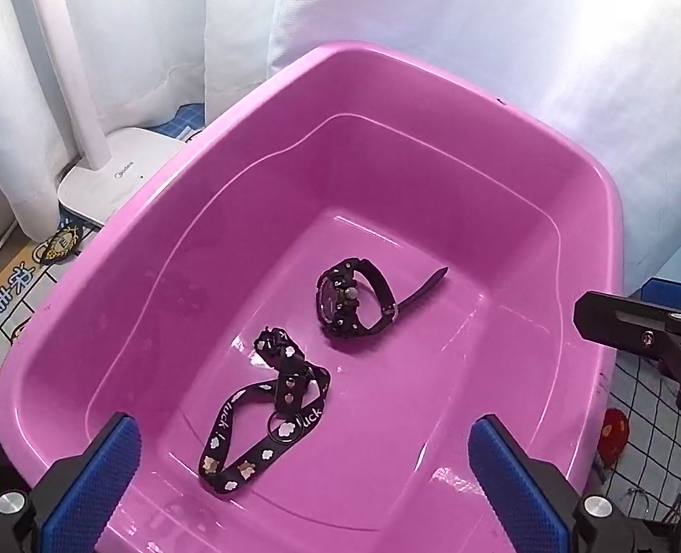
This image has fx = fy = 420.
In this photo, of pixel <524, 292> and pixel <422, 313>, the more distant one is pixel <422, 313>.
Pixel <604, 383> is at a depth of 17.6cm.
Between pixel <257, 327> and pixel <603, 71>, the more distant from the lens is pixel <257, 327>.
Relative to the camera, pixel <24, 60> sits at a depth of 25.8cm.
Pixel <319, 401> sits 32.5cm from the camera.
